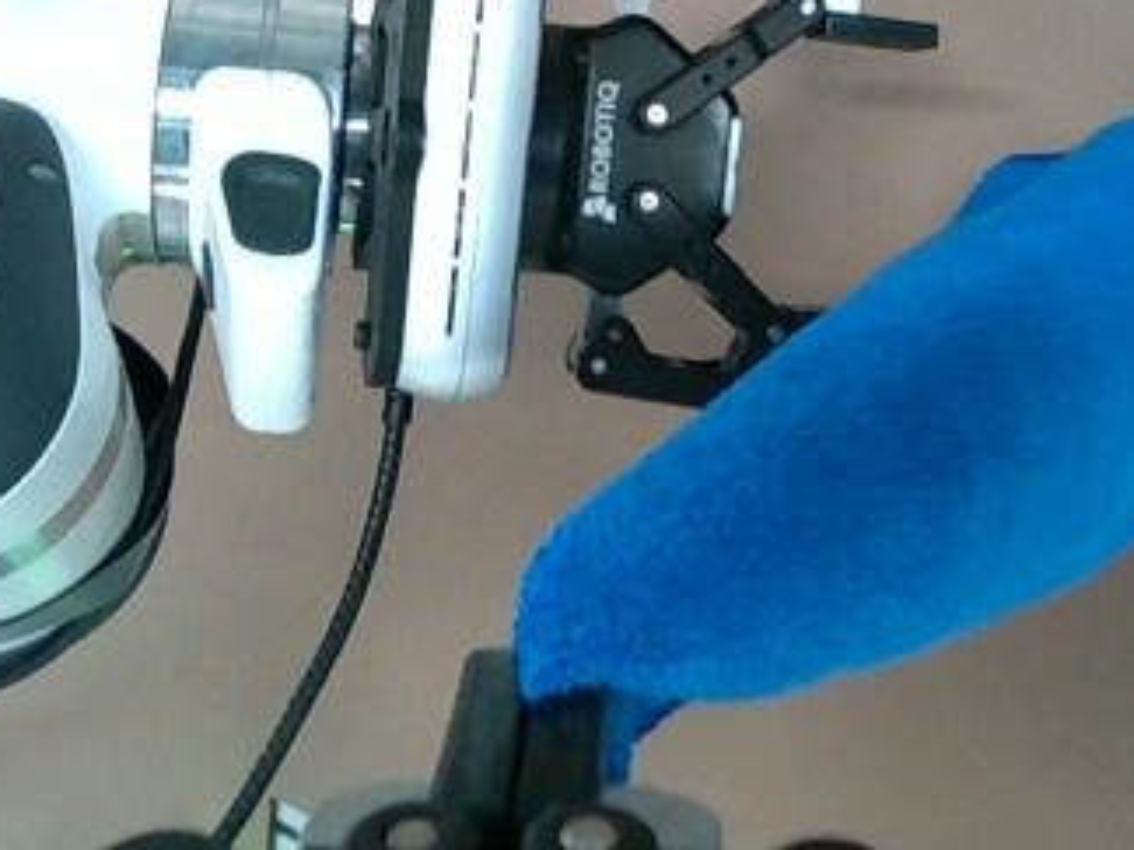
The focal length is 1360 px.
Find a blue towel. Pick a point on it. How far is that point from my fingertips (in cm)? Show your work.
Where the fingertips would meet: at (542, 732), depth ≈ 16.4 cm
Blue towel: at (1062, 372), depth ≈ 19.2 cm
Ahead = object depth − fingertip depth = 19.2 − 16.4 = 2.8 cm
Right of the fingertips ≈ 7.2 cm
Down from the fingertips ≈ -4.1 cm
Total distance = √(ahead² + right² + down²) = √(2.8² + 7.2² + (-4.1)²) = 8.7 cm
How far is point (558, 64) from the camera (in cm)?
37.5
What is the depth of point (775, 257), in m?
0.587
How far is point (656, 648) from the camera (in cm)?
14.8
